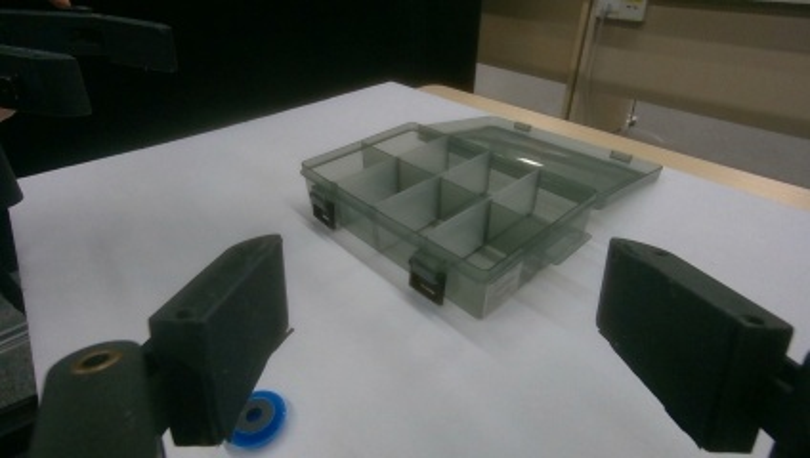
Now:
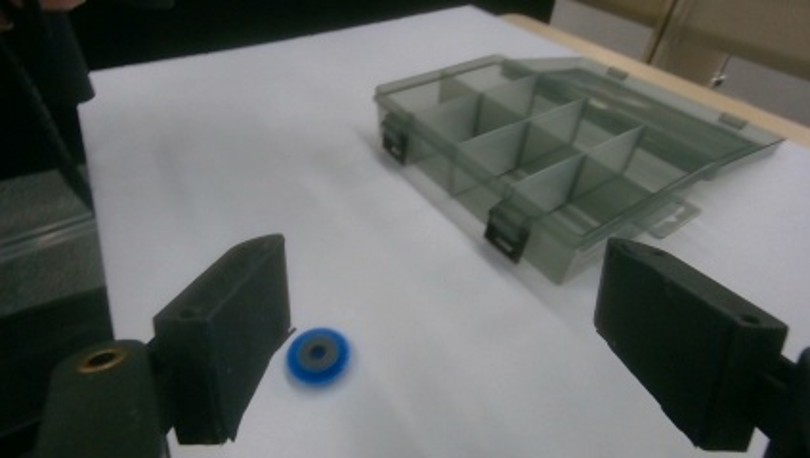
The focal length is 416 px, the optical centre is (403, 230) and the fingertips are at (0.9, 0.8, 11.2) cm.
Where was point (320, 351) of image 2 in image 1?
[257, 413]
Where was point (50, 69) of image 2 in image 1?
out of view
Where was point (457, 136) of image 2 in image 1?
[378, 197]
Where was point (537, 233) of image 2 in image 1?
[453, 274]
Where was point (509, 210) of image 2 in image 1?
[426, 258]
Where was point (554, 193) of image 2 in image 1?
[470, 237]
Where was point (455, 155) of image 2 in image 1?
[375, 214]
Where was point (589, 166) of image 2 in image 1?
[495, 209]
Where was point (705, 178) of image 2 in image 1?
[596, 207]
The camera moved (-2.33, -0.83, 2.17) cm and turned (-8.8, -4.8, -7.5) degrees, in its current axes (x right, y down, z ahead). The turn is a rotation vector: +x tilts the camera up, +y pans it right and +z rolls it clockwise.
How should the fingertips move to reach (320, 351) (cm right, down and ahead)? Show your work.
Same point in image 1: (257, 413)
Lens distortion: small
Corrected for the turn = (257, 413) rotated by (8.8, 4.8, 7.5) degrees = (284, 321)
Disparity in x = 284 − 320 = -36 px
Pixels from centre = 284 − 403 = -119 px
Depth = (focal length × move right − pixels from centre × move ahead) / disparity = (416 × (-2.33) − (-119) × 2.17) / (-36) = (-969.28 − (-258.23)) / (-36) = -711.05 / (-36) = 19.8 cm
Right of the camera = (x − centre x) × depth / focal length = (320 − 403) × 19.8 / 416 = -4.0 cm
Down from the camera = (y − centre y) × depth / focal length = (351 − 230) × 19.8 / 416 = 5.8 cm
Offset = (right, down, depth) − fingertips = (-4.0, 5.8, 19.8) − (0.9, 0.8, 11.2) = (-4.9, 5.0, 8.6) cm
Between the fingers? no
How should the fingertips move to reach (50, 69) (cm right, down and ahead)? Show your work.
Same point in image 1: out of view, so can't triangulate
Depth ≈ 22.8 cm
Right of the camera ≈ -19.5 cm
Down from the camera ≈ -8.9 cm
Offset = (right, down, depth) − fingertips = (-19.5, -8.9, 22.8) − (0.9, 0.8, 11.2) = (-20.4, -9.7, 11.6) cm
Between the fingers? no
